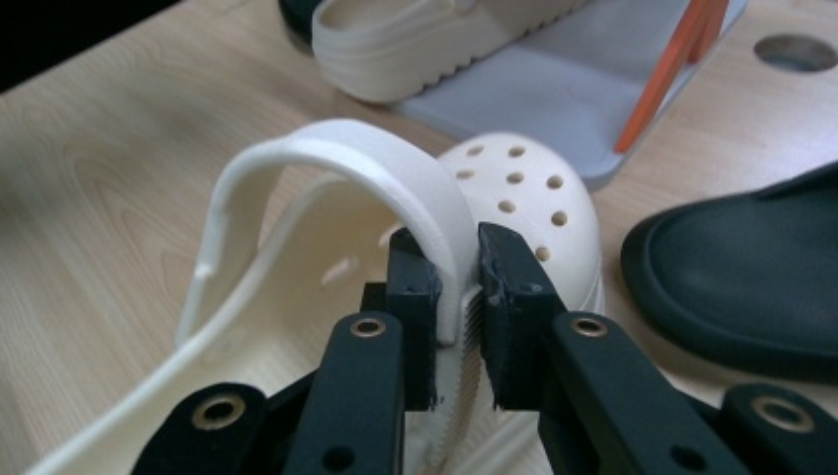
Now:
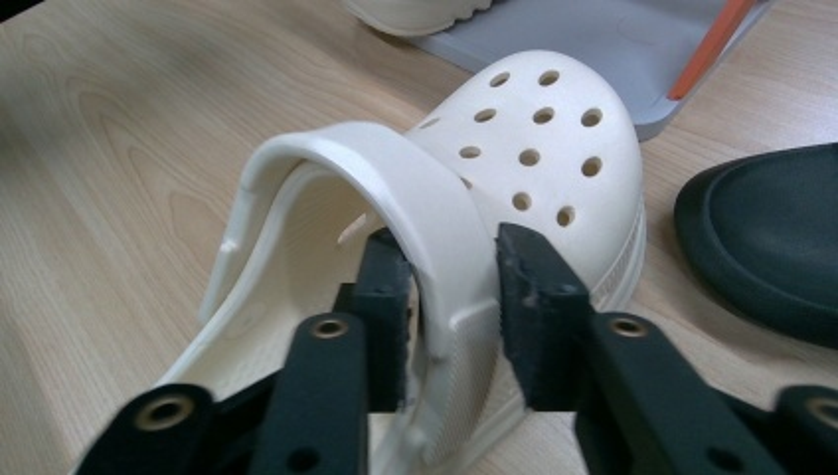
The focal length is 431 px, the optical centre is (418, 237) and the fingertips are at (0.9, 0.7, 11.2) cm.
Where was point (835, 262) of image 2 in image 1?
[756, 297]
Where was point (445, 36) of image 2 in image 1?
[416, 100]
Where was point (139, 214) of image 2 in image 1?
[132, 274]
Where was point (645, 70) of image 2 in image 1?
[592, 127]
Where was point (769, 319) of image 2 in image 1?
[708, 353]
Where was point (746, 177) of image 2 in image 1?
[681, 222]
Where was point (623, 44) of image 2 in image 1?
[572, 104]
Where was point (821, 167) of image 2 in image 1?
[743, 213]
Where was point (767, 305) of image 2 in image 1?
[704, 340]
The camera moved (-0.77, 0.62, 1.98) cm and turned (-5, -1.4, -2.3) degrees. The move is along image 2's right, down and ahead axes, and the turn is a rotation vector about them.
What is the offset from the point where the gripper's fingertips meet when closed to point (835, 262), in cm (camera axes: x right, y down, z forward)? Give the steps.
Match in image 1: (756, 297)
Lens distortion: small
Corrected for the turn = (756, 297) rotated by (5, 1.4, 2.3) degrees = (768, 274)
Parallax in x = 768 - 835 = -67 px
Pixels from centre = 768 - 418 = 350 px
Depth = (focal length · move right - pixels from centre · move ahead) / parallax = (431 · (-0.77) - 350 · 1.98) / (-67) = (-331.87 - 693) / (-67) = -1024.87 / (-67) = 15.3 cm
Right of the camera = (x - centre x) · depth / focal length = (835 - 418) · 15.3 / 431 = 14.8 cm
Down from the camera = (y - centre y) · depth / focal length = (262 - 237) · 15.3 / 431 = 0.9 cm
Offset = (right, down, depth) - fingertips = (14.8, 0.9, 15.3) - (0.9, 0.7, 11.2) = (13.9, 0.2, 4.1) cm
Is that point where the fingertips would close? no
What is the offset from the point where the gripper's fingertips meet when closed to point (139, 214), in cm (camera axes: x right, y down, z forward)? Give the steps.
Match in image 1: (132, 274)
Lens distortion: small, but the shift is too small to rely on once the turn is undone
Depth ≈ 24.5 cm
Right of the camera = (x - centre x) · depth / focal length = (139 - 418) · 24.5 / 431 = -15.9 cm
Down from the camera = (y - centre y) · depth / focal length = (214 - 237) · 24.5 / 431 = -1.3 cm
Offset = (right, down, depth) - fingertips = (-15.9, -1.3, 24.5) - (0.9, 0.7, 11.2) = (-16.8, -2.0, 13.3) cm
Is that point where the fingertips would close? no
